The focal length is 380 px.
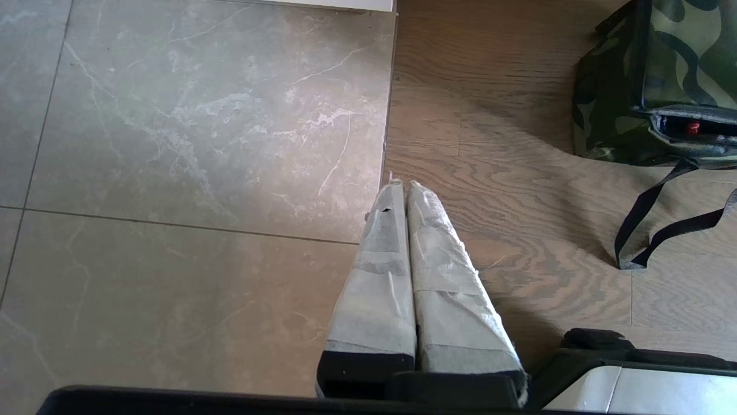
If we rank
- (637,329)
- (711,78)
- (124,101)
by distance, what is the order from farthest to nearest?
(124,101) > (637,329) > (711,78)

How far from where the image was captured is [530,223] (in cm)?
63.7

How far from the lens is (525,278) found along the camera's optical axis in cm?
62.6

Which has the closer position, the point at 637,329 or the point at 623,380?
the point at 623,380

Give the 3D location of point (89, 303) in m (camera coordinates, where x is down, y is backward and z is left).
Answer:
(0.149, -0.623, 0.473)

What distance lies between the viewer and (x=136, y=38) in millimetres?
682

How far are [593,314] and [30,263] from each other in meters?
0.959

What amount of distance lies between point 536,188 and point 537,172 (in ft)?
0.092

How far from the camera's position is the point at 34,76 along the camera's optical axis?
0.675 m

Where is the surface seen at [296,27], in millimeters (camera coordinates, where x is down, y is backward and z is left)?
(-347, -685, 135)

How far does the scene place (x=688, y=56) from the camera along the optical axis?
1.596 ft

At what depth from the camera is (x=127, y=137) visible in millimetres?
657

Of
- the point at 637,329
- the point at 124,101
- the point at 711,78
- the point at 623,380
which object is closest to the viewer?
the point at 623,380

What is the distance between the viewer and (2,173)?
0.652 metres

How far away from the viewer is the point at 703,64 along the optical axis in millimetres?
486

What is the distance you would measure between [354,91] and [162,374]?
1.904ft

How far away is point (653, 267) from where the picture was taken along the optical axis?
628 millimetres

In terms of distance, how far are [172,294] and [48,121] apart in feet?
1.285

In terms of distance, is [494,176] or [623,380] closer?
[623,380]

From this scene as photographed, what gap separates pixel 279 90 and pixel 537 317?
594mm

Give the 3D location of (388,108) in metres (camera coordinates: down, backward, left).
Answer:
(-0.190, -0.663, -0.034)

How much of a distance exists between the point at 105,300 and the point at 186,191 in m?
0.224

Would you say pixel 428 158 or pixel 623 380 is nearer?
pixel 623 380
